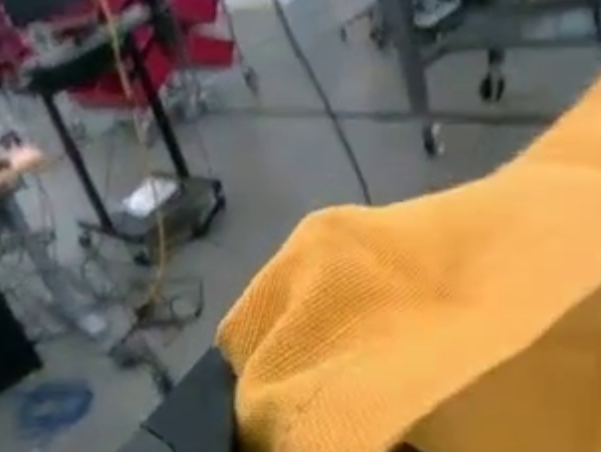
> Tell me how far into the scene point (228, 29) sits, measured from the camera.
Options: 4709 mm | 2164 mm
4709 mm
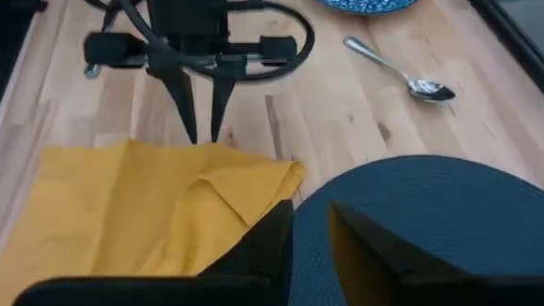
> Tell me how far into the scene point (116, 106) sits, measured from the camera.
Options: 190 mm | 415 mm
415 mm
